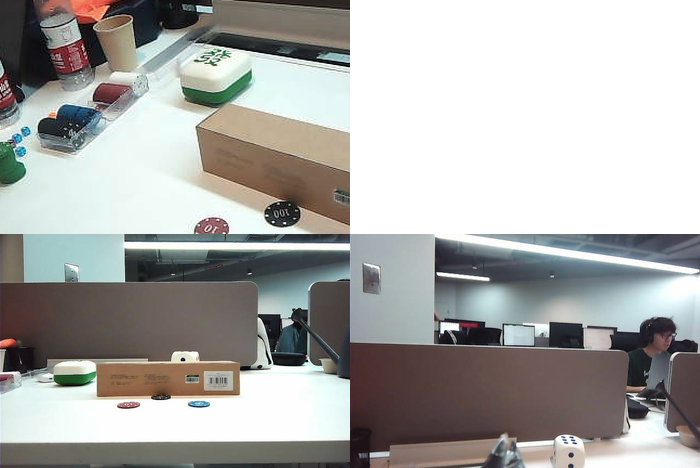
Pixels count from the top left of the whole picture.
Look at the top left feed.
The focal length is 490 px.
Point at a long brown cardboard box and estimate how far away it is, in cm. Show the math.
Location: (334, 176)
Opposite edges: (324, 216), (345, 132)
Apparent size = √((345 − 324)² + (216 − 132)²) = 87 px
Real size ≈ 9.2 cm
Distance from the camera = focal length × real size / apparent size = 490 × 9.2 / 87 = 51.8 cm
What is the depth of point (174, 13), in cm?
107.2
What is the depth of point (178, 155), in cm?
67.1
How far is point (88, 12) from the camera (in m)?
0.961
